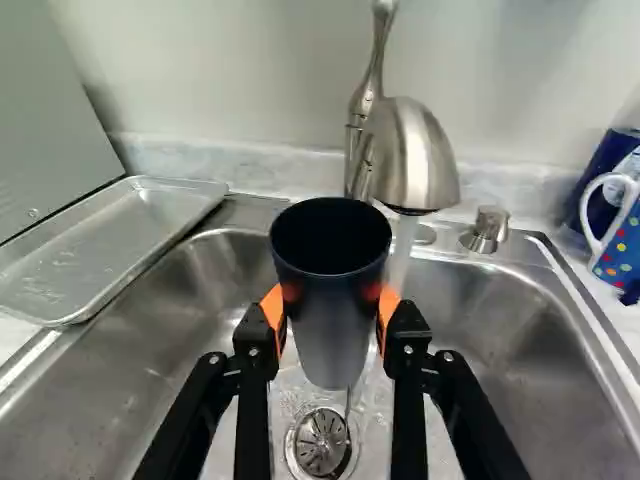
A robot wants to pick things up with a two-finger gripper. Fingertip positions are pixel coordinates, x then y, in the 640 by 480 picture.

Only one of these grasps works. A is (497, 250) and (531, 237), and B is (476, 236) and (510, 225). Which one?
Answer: B

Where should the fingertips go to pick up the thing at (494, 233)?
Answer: [[469, 216], [510, 244]]

